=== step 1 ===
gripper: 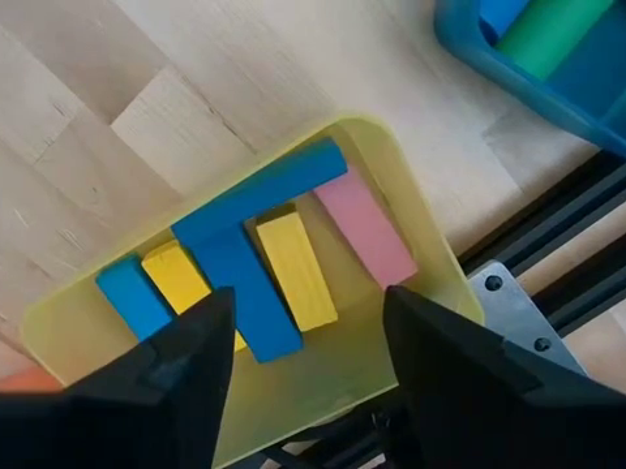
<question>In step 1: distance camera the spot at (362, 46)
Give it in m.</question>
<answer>0.210 meters</answer>
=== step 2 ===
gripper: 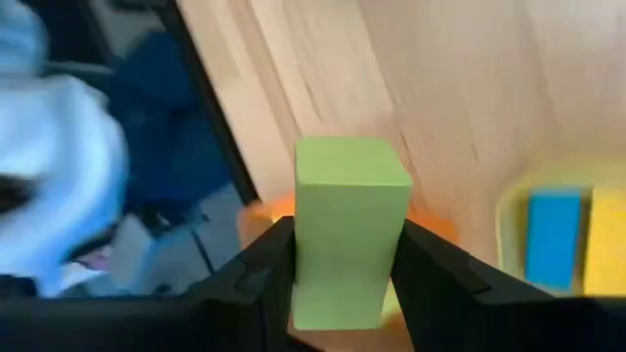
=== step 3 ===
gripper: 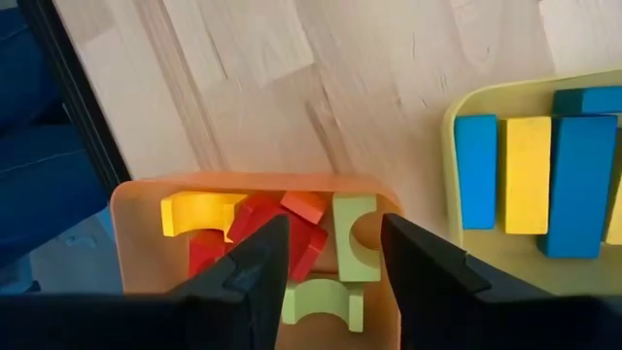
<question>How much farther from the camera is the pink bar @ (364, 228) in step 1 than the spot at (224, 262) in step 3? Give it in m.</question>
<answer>0.161 meters</answer>
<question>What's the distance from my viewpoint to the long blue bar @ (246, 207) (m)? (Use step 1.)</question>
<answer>0.204 meters</answer>
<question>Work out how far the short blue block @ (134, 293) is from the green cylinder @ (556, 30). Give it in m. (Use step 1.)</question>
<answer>0.241 meters</answer>
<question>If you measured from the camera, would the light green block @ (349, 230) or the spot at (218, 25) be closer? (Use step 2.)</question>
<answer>the light green block @ (349, 230)</answer>
